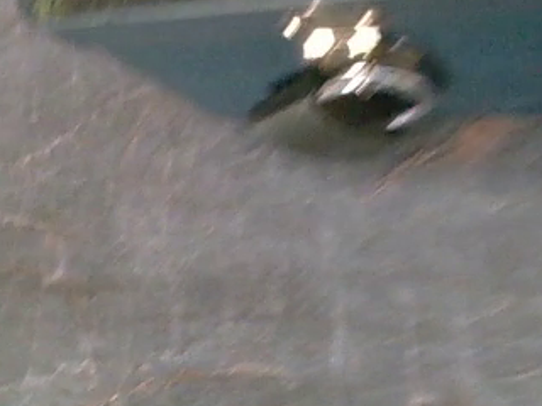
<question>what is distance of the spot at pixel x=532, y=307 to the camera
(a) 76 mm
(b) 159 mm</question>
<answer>b</answer>
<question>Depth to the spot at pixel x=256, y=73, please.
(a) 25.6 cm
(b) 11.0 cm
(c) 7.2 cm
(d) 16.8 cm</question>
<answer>d</answer>
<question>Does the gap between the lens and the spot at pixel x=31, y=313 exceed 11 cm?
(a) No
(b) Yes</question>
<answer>b</answer>
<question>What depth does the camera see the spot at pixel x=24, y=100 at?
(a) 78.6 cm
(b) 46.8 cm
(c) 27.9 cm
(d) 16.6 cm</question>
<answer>c</answer>
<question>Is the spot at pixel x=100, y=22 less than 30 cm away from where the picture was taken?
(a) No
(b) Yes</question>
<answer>b</answer>
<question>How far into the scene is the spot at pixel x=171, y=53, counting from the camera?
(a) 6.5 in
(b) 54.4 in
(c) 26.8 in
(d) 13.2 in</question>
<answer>a</answer>
